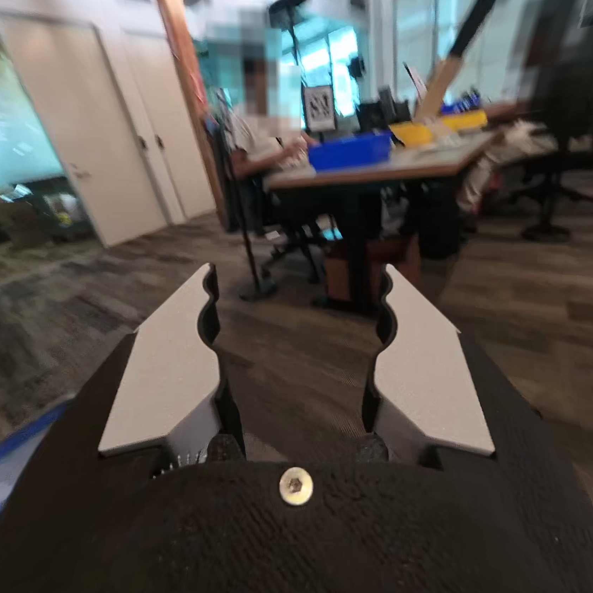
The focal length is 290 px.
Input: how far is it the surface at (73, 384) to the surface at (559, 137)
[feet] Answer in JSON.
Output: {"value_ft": 9.7}
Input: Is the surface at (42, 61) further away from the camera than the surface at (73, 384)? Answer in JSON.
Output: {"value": true}
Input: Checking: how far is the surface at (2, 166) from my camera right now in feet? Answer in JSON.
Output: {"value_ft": 9.5}
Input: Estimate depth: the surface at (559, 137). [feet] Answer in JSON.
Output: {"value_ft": 5.5}
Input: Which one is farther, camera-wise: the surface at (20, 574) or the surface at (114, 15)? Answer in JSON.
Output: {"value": "surface at (114, 15)"}
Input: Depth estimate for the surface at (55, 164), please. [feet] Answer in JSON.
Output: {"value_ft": 10.6}
